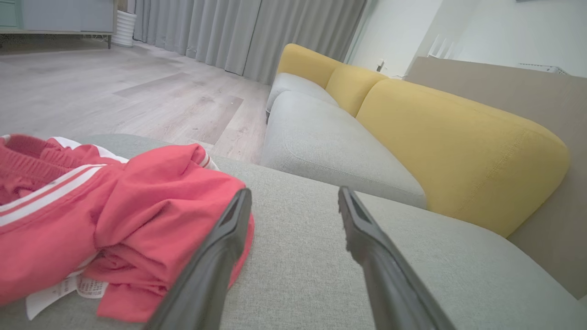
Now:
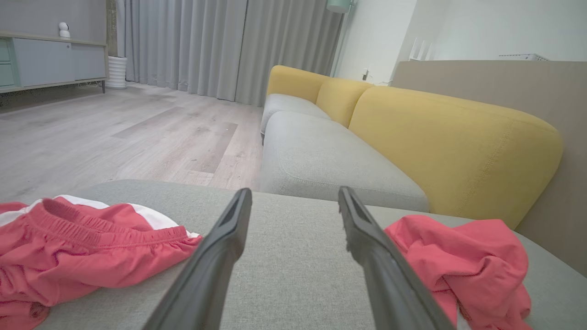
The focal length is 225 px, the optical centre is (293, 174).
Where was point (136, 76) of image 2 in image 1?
[144, 36]
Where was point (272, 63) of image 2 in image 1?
[286, 41]
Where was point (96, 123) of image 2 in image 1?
[99, 79]
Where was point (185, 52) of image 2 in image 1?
[197, 17]
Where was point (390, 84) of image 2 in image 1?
[405, 78]
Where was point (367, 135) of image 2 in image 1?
[373, 127]
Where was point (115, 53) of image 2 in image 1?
[125, 8]
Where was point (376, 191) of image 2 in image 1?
[377, 183]
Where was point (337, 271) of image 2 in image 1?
[334, 251]
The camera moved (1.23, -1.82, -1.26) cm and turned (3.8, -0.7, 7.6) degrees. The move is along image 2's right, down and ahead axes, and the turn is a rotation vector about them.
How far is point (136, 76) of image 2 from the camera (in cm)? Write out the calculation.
Same point in image 1: (144, 36)
Lens distortion: small
Without the rotation = (144, 36) rotated by (-3.8, 0.7, -7.6) degrees = (138, 76)
Disparity in x = 138 - 136 = 2 px, too small to triangulate
Estimated depth ≈ 336.0 cm
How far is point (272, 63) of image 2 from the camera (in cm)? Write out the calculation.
Same point in image 1: (286, 41)
Lens distortion: small
Without the rotation = (286, 41) rotated by (-3.8, 0.7, -7.6) degrees = (273, 62)
Disparity in x = 273 - 272 = 1 px, too small to triangulate
Estimated depth ≈ 352.6 cm
